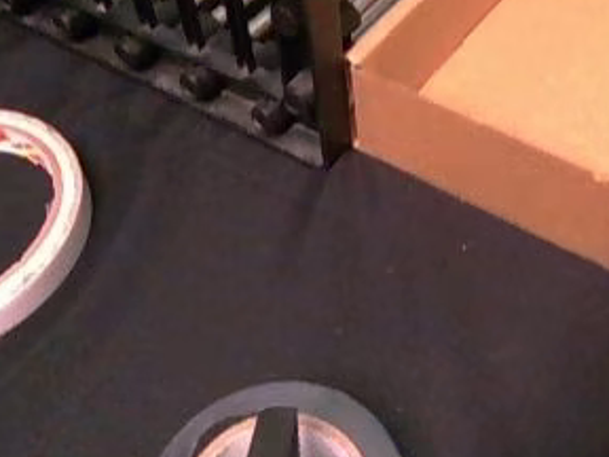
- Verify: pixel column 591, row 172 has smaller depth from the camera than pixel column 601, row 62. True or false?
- True.
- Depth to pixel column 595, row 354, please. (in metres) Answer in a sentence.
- As far as I can tell, pixel column 595, row 354 is 0.224 meters from the camera.
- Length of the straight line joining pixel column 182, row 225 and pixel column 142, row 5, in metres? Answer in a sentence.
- The 3D distance between pixel column 182, row 225 and pixel column 142, row 5 comes to 0.081 meters.
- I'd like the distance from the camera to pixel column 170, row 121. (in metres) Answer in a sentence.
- Pixel column 170, row 121 lies at roughly 0.302 meters from the camera.
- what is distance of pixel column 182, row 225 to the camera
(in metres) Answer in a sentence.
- The camera is separated from pixel column 182, row 225 by 0.271 meters.
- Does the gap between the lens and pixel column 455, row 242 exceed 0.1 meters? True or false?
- True.
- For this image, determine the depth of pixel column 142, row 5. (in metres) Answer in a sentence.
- The camera sees pixel column 142, row 5 at a depth of 0.294 meters.
